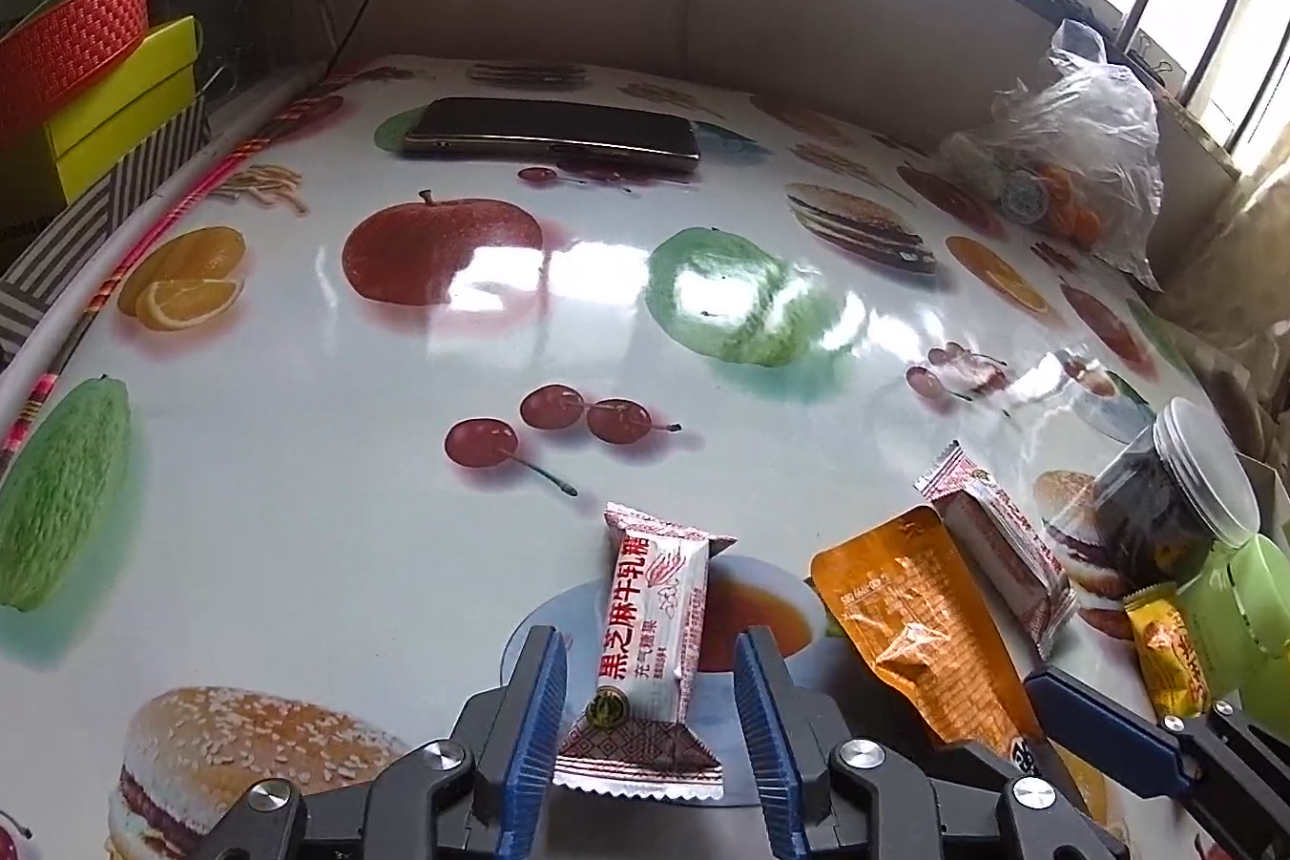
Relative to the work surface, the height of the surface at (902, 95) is 0.038 m.
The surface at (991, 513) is 0.019 m above the work surface.
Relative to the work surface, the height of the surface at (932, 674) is 0.015 m.
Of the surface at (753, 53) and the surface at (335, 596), the surface at (335, 596) is lower.
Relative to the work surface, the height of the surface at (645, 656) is 0.018 m.
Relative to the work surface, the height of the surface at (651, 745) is 0.015 m.
